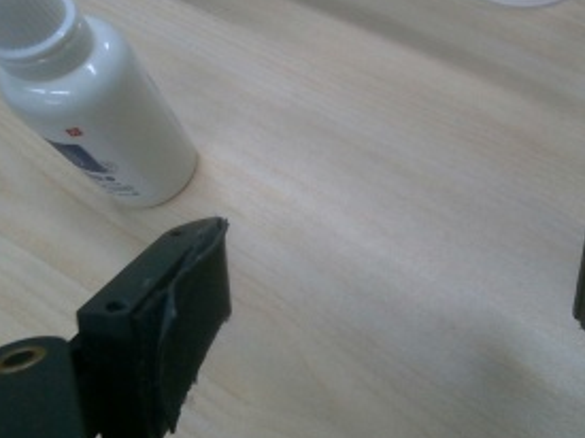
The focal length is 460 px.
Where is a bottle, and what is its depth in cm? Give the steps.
Pixel: (90, 105)
Edge pixels: (17, 114), (107, 24)
Size in pixels = √((107 − 17)² + (114 − 24)²) = 127 px
Actual size ≈ 2.9 cm
Depth = focal length × actual size / size in pixels = 460 × 2.9 / 127 = 10.5 cm
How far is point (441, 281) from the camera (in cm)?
13.4
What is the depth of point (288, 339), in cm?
12.9
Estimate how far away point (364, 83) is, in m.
0.16
